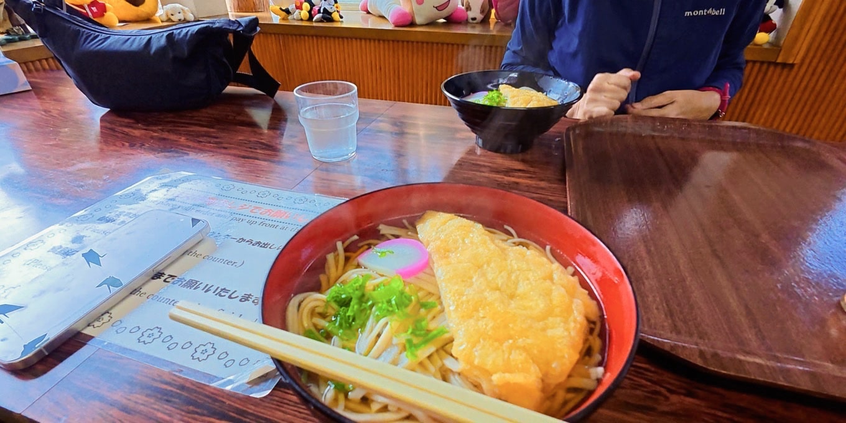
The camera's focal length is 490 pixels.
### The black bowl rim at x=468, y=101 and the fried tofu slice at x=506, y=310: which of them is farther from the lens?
the black bowl rim

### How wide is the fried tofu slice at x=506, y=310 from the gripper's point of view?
about 3.5 inches

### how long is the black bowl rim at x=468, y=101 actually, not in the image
about 6.1 inches

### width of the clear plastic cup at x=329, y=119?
about 2.7 inches

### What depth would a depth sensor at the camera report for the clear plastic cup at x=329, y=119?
about 22.3 inches

